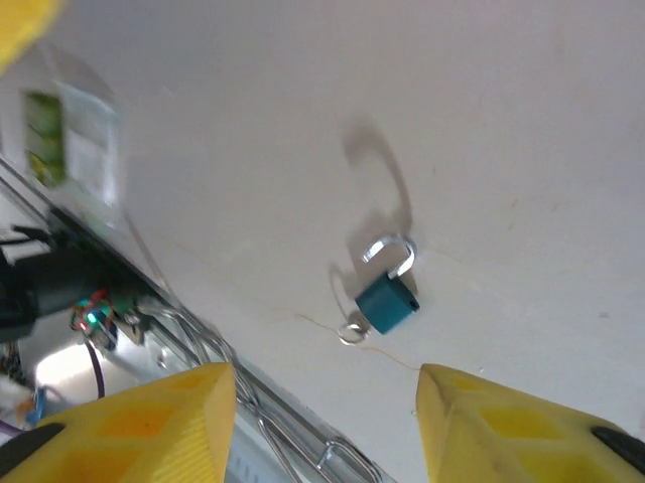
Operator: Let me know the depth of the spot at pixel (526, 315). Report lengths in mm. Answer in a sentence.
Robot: That's 166mm.
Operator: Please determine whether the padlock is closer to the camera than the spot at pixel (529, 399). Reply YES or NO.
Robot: NO.
